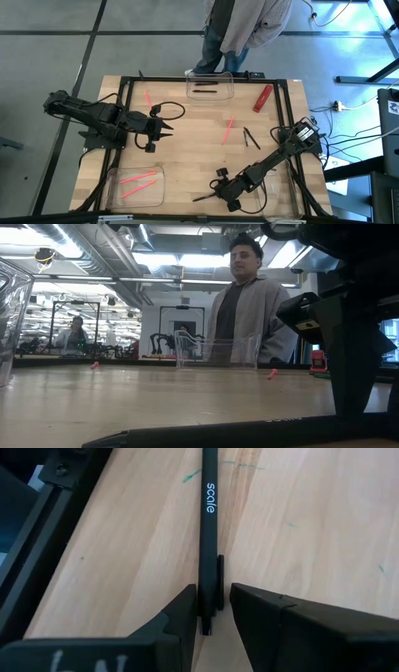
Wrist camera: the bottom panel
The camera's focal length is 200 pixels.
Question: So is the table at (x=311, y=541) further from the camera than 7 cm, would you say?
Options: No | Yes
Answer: Yes

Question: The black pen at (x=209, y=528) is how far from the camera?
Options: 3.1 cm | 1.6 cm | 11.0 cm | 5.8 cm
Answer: 11.0 cm

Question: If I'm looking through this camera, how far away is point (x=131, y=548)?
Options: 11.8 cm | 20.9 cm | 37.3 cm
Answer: 11.8 cm

